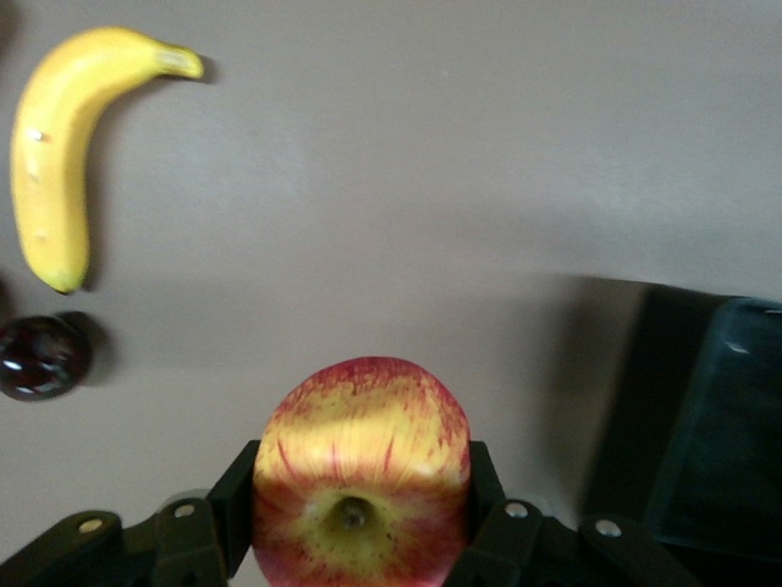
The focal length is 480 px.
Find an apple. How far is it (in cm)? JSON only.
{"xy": [363, 470], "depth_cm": 12.0}
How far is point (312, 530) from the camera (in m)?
0.12
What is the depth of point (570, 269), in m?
0.36
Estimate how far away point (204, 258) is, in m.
0.35
